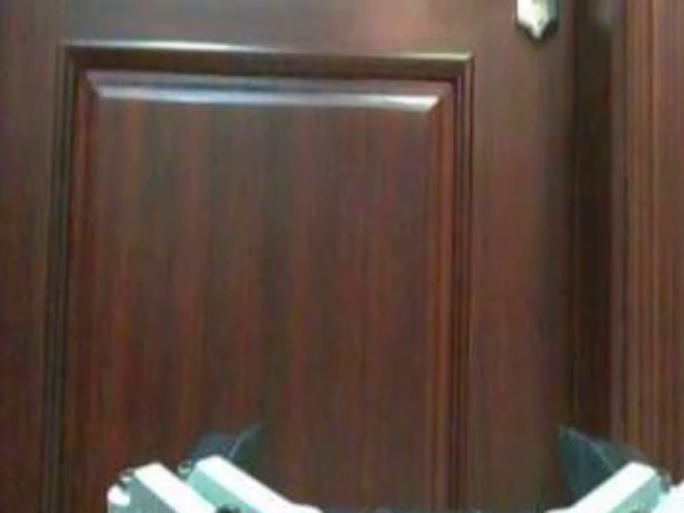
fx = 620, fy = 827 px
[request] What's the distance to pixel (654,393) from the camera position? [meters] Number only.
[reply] 0.534
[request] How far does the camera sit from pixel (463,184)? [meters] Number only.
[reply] 0.660
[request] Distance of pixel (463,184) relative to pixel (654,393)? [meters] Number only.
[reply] 0.245
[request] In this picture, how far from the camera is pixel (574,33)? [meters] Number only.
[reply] 0.650
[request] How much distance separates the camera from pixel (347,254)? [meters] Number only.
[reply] 0.667
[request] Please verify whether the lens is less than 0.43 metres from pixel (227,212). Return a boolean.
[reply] false
